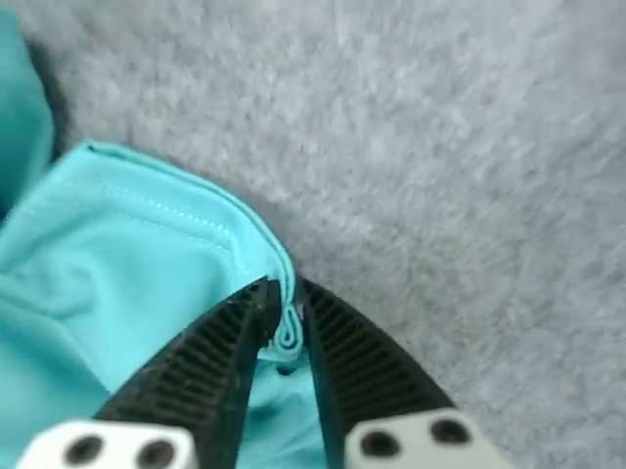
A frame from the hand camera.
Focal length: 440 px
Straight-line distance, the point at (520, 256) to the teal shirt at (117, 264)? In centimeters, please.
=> approximately 12.0 centimeters
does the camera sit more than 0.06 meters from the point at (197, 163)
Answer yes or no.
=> yes
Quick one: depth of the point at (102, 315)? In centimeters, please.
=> approximately 13.2 centimeters
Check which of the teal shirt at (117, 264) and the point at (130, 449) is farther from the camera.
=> the teal shirt at (117, 264)
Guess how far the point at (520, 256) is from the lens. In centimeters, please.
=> approximately 13.6 centimeters
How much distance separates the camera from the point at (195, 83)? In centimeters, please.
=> approximately 12.4 centimeters
